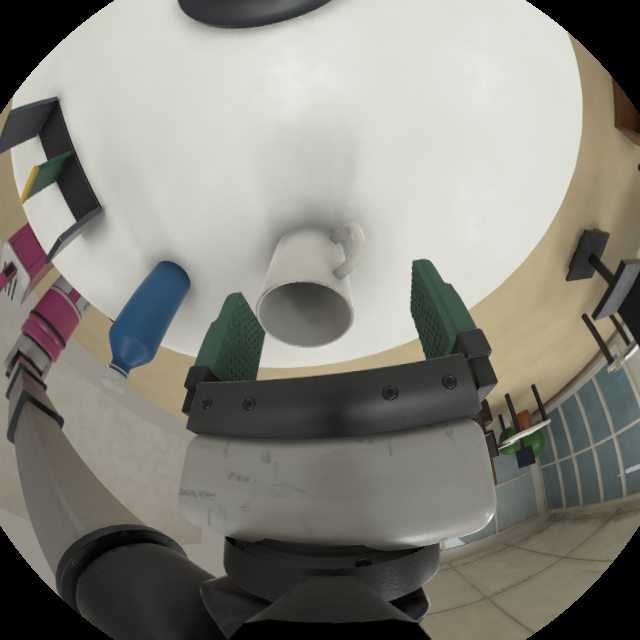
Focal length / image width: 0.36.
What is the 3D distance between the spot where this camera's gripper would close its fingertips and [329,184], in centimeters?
15.4

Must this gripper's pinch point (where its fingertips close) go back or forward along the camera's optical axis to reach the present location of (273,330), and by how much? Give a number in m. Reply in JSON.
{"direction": "forward", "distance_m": 0.100}

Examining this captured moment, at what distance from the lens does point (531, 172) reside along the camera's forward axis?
0.16 m

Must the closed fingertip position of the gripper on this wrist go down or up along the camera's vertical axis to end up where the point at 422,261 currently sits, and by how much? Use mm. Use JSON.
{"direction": "up", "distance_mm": 18}

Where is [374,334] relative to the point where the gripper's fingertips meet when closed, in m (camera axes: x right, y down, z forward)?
(0.089, 0.036, 0.259)

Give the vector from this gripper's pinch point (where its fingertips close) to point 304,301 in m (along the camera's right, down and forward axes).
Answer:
(-0.025, -0.012, 0.152)

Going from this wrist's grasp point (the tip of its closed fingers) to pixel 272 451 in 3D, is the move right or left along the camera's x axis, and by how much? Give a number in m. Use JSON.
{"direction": "left", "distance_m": 0.018}

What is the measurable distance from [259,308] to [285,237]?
95mm

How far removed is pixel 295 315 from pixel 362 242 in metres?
0.12

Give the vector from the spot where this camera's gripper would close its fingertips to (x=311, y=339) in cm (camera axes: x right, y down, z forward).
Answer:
(-1.4, 3.2, 11.3)

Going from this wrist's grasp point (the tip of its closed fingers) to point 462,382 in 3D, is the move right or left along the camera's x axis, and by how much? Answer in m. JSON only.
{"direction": "right", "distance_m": 0.035}

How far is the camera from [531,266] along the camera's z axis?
1.01 meters

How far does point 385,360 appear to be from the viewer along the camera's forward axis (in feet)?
5.74

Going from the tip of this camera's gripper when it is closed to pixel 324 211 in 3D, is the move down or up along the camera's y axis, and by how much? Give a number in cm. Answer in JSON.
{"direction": "up", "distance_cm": 10.9}

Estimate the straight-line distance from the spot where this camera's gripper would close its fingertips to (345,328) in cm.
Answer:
9.4

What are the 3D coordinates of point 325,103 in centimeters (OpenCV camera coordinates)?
(0.5, -20.3, 14.7)

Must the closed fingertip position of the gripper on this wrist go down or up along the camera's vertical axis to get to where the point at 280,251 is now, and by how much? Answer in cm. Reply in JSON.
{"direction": "up", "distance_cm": 5.8}

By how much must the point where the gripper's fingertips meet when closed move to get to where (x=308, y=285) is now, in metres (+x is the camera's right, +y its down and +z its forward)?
(-0.021, -0.035, 0.173)

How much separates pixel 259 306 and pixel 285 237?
9.6cm

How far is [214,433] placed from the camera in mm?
63
